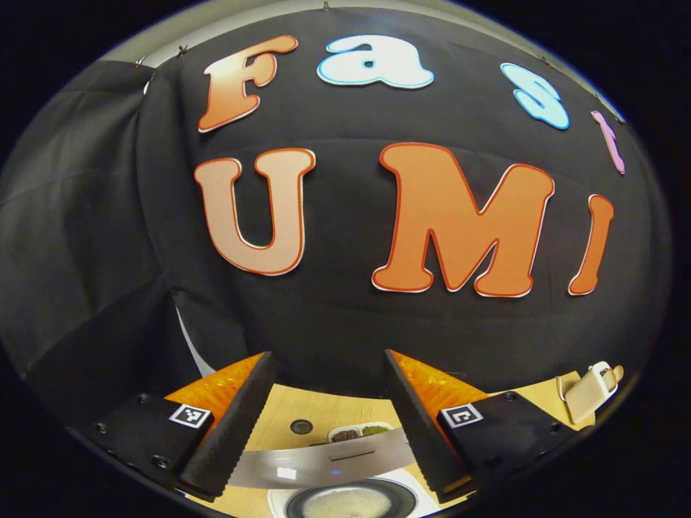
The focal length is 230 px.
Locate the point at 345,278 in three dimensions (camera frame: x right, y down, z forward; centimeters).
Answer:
(0.0, 4.2, 44.9)

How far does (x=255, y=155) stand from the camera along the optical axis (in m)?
0.387

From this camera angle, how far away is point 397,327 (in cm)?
46.9

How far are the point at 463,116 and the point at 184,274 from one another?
816 mm

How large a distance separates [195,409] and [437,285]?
17.07 inches

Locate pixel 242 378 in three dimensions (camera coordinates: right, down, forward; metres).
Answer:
(-0.056, 0.076, 0.103)

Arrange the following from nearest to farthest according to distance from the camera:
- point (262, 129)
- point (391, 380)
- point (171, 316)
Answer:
point (391, 380) → point (262, 129) → point (171, 316)

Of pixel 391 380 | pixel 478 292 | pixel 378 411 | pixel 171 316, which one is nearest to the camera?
pixel 391 380

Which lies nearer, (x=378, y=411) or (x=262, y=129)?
(x=262, y=129)

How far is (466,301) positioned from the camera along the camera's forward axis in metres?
0.421

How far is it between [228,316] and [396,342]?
0.495 m

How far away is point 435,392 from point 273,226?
1.384 feet

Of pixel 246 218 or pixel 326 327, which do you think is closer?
pixel 246 218

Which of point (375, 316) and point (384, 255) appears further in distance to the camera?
point (375, 316)

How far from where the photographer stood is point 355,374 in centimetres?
55.0

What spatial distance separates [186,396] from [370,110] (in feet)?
1.541

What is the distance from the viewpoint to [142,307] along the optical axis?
1.499ft

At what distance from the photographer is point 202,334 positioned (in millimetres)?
642

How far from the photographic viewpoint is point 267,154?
1.252ft

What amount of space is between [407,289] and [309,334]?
0.266m

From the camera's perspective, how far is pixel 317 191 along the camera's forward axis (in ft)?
1.294

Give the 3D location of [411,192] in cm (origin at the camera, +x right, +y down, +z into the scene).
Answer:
(11.3, -12.7, 36.3)

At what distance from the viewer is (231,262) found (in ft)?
1.662
